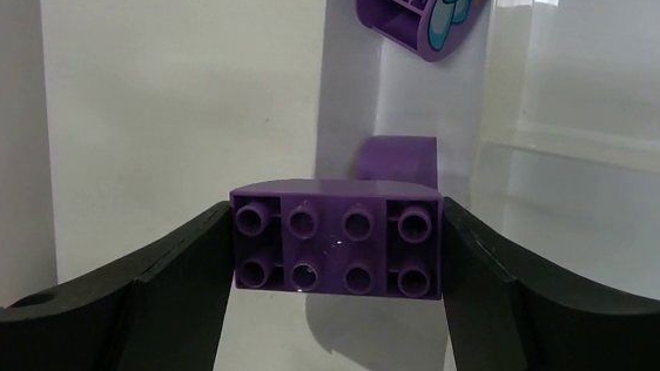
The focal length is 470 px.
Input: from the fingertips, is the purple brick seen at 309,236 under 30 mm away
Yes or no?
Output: Yes.
